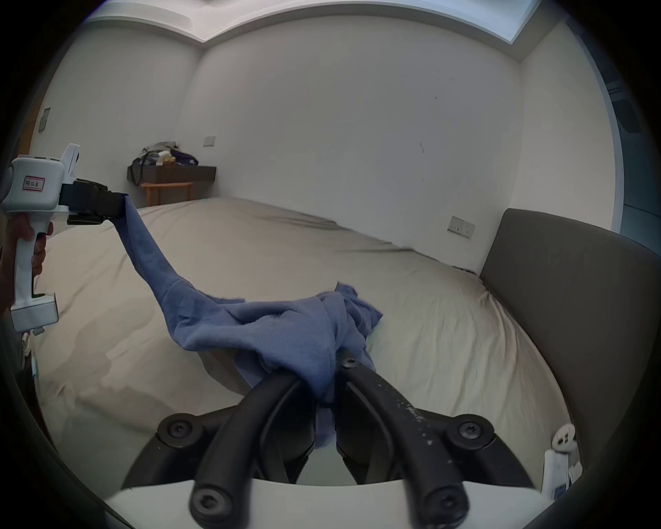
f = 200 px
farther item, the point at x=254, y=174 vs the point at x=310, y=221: The point at x=254, y=174.
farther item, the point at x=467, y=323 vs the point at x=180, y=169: The point at x=180, y=169.
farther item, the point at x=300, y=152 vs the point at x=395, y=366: The point at x=300, y=152.
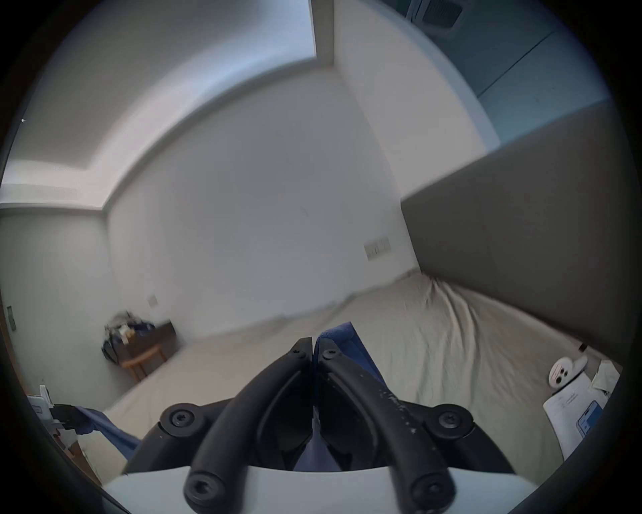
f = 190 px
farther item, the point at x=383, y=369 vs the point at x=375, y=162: The point at x=375, y=162.
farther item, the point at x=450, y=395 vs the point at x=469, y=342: The point at x=469, y=342.
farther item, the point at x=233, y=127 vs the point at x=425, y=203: The point at x=233, y=127.
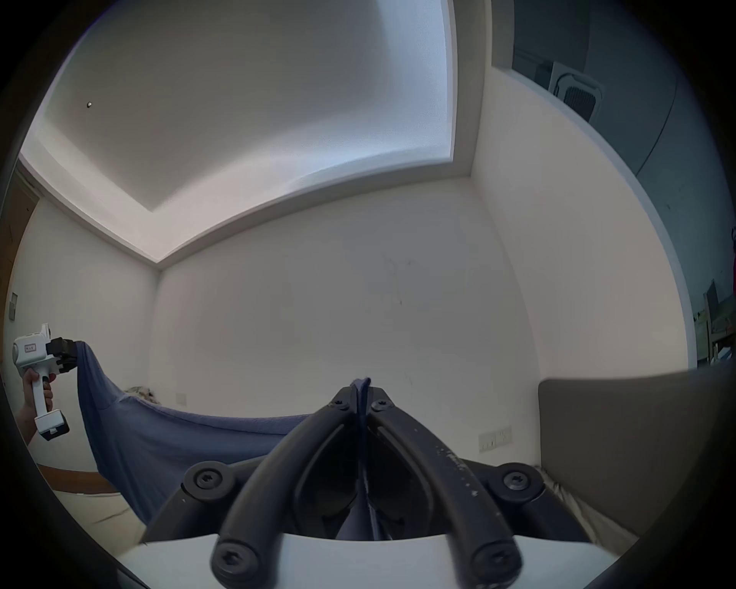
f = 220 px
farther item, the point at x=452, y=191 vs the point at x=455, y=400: The point at x=452, y=191.
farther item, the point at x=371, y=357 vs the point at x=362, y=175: The point at x=362, y=175.
